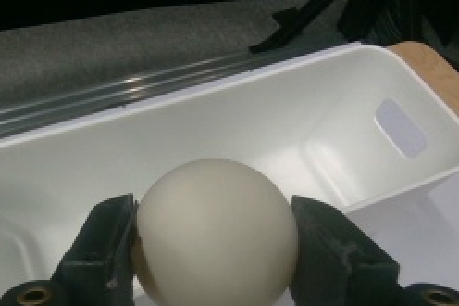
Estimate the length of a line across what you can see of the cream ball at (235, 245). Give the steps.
Actual size ≈ 3.6 cm
Edge pixels: (138, 234), (296, 252)
Size in pixels = √((296 − 138)² + (252 − 234)²) = 159 px
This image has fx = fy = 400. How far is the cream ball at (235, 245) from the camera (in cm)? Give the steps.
Depth = focal length × actual size / size in pixels = 400 × 3.6 / 159 = 9.1 cm
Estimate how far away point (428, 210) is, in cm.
30.7
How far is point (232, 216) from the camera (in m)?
0.086
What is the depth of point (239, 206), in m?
0.087
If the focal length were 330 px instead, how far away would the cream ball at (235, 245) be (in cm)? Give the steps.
Depth = focal length × actual size / size in pixels = 330 × 3.6 / 159 = 7.5 cm
